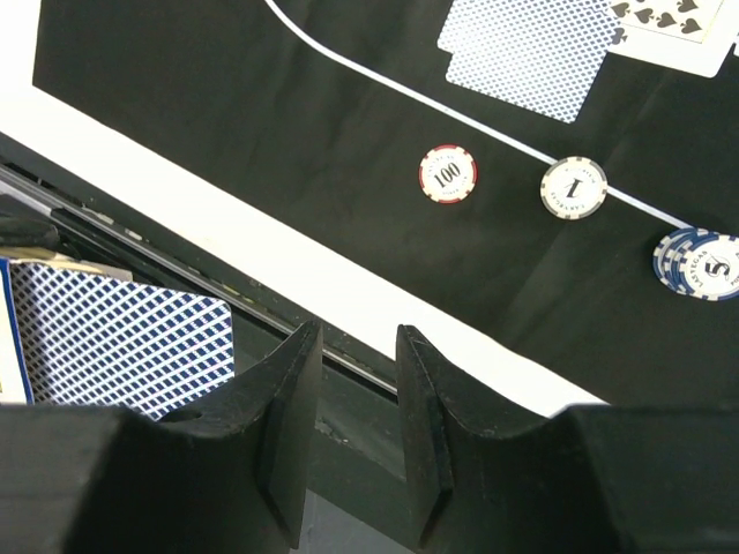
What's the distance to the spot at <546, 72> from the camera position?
around 28.2 cm

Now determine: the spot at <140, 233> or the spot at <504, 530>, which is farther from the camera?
the spot at <140, 233>

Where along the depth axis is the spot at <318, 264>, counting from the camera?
around 36.7 cm

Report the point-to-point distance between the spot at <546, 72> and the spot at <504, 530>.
around 29.7 cm

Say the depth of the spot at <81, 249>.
around 42.4 cm

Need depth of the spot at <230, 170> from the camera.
around 36.6 cm

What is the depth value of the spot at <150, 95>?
around 36.8 cm

